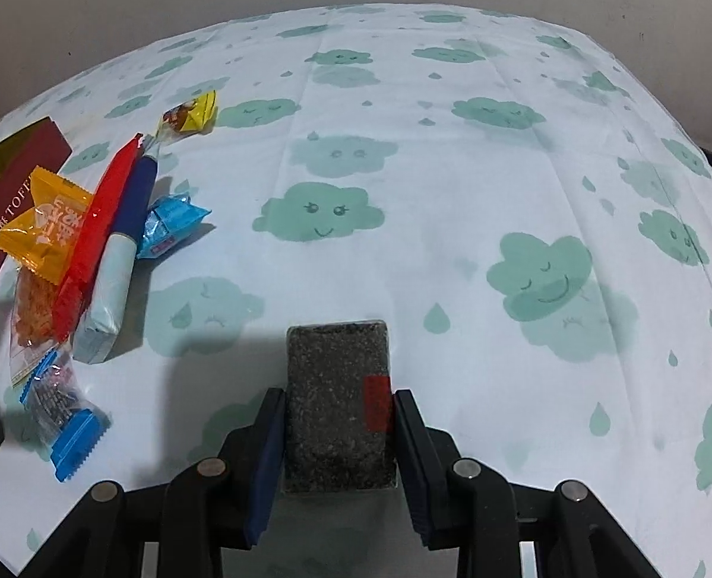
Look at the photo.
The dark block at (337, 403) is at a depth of 0.108 m.
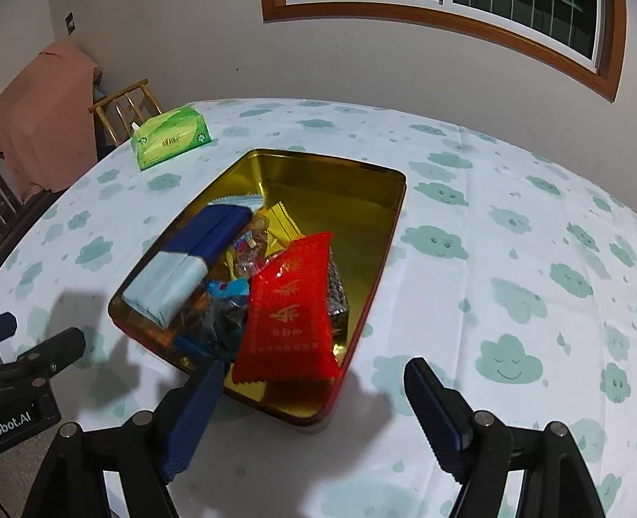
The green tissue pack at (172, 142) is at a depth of 0.401 m.
